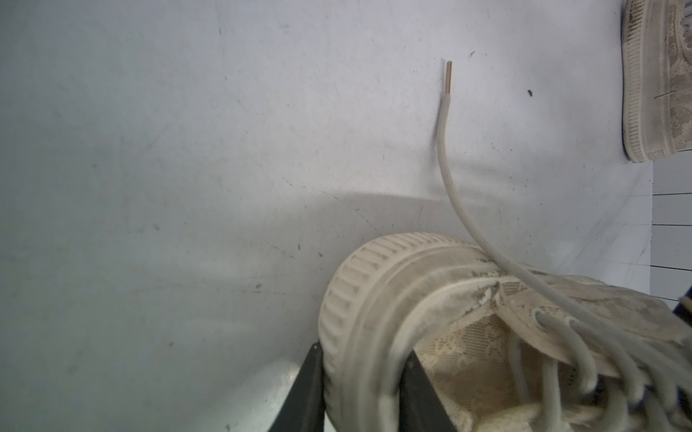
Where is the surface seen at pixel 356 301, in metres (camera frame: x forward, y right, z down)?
(0.078, 0.001, 0.026)

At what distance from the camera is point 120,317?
72 millimetres

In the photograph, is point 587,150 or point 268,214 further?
point 587,150

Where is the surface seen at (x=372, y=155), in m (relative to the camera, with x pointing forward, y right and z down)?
(0.117, 0.009, -0.027)

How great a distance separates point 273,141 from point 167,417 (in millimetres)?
95

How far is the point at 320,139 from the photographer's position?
103 mm

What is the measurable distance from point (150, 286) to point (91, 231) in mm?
21

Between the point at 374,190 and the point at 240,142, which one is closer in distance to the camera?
the point at 240,142

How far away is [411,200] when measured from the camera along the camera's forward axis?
13.1cm

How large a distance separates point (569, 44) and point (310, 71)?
0.976 feet

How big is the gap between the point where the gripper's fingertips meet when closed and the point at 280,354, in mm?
30

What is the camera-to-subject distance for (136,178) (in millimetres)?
74

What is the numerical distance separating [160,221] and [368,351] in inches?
2.94

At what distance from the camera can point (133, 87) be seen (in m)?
0.073

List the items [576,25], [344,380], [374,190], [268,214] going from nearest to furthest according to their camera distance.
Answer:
[344,380] < [268,214] < [374,190] < [576,25]

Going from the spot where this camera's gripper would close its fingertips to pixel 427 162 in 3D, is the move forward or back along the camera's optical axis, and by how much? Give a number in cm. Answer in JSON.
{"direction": "forward", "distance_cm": 4.2}

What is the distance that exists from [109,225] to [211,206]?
0.026 metres

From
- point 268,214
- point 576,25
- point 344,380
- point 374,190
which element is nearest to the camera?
point 344,380

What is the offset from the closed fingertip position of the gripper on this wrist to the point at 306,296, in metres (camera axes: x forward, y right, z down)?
(0.008, -0.020, -0.018)

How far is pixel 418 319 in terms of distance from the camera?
0.241 feet

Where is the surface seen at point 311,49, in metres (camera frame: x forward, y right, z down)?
(0.101, -0.018, -0.065)

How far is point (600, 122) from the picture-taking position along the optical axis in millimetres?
303

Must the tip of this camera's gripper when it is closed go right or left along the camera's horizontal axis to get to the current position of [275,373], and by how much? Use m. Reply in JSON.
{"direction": "left", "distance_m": 0.032}

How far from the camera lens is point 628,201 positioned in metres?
0.380

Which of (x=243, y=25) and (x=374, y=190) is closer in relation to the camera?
(x=243, y=25)

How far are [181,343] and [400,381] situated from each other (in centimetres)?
7.3

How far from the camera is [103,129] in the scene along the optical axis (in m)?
0.070
